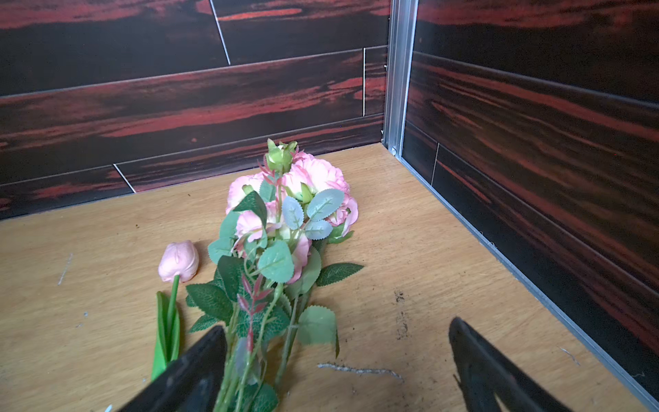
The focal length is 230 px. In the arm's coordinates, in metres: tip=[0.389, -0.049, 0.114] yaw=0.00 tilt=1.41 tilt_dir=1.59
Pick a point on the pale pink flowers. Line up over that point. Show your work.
Pale pink flowers: pixel (313, 178)
Going straight down, the gripper lands: below the image
Gap right in the image ≈ -0.022 m
Gap up in the image ≈ 0.142 m
Image right, in the arm's axes = (cos(yaw), sin(yaw)) = (cos(0.00), sin(0.00)) = (1.000, 0.000)
Image up, in the arm's axes = (-sin(yaw), cos(yaw)) = (0.000, 1.000)
Move = gap right × image right + gap up × image up = -0.022 × (1.000, 0.000) + 0.142 × (0.000, 1.000) = (-0.022, 0.142) m
New position = tip + move = (0.389, -0.049) + (-0.022, 0.142) = (0.367, 0.093) m
Length of the move = √((-0.022)² + 0.142²) = 0.144 m
Lined up to begin with (within 0.02 m)? 0.144 ≥ 0.02, so no
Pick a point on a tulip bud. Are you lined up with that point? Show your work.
Tulip bud: pixel (178, 261)
Going straight down, the gripper lands: below the image
Gap right in the image ≈ -0.173 m
Gap up in the image ≈ 0.115 m
Image right, in the arm's axes = (cos(yaw), sin(yaw)) = (cos(0.00), sin(0.00)) = (1.000, 0.000)
Image up, in the arm's axes = (-sin(yaw), cos(yaw)) = (0.000, 1.000)
Move = gap right × image right + gap up × image up = -0.173 × (1.000, 0.000) + 0.115 × (0.000, 1.000) = (-0.173, 0.115) m
New position = tip + move = (0.389, -0.049) + (-0.173, 0.115) = (0.216, 0.066) m
Length of the move = √((-0.173)² + 0.115²) = 0.208 m
Lined up (within 0.02 m)? 0.208 ≥ 0.02, so no
